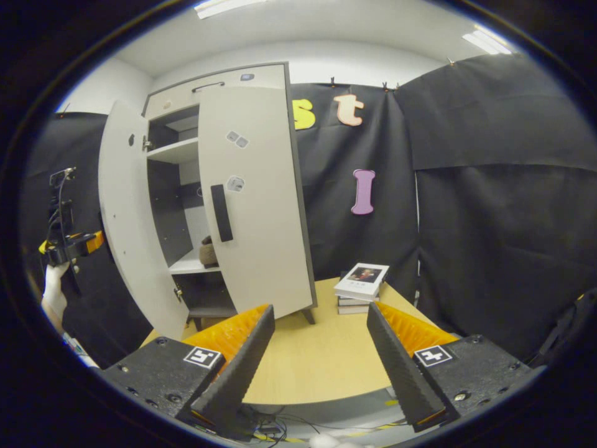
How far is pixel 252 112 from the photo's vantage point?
469mm

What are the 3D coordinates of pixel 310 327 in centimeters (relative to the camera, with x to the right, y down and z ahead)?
(3.9, 45.1, 66.4)

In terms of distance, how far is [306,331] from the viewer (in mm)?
642

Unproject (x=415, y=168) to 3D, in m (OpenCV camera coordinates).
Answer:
(0.743, -0.415, 1.063)

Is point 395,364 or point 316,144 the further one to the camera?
point 316,144

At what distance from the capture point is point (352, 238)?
1.181m

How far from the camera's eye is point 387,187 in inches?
43.99

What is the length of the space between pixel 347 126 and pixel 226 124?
2.809 ft

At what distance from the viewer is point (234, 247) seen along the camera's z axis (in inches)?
20.83

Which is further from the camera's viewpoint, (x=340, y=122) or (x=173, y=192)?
(x=340, y=122)

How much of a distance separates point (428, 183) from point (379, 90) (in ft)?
2.667

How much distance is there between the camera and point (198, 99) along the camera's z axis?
1.502 ft

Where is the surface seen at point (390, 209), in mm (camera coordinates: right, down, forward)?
(573, -107, 1143)

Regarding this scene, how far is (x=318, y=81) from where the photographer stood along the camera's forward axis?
0.977 m

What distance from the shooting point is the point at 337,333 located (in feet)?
2.013

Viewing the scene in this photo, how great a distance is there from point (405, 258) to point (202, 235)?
1252 mm

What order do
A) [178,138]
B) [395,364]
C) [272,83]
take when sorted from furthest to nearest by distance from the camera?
1. [178,138]
2. [272,83]
3. [395,364]

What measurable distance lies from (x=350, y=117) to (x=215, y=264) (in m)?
1.151

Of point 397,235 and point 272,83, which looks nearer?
point 272,83

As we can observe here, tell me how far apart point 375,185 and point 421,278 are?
0.833 m

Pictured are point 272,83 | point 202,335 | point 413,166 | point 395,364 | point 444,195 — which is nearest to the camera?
point 395,364

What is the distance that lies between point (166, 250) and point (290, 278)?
458 millimetres

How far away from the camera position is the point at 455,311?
82.3cm
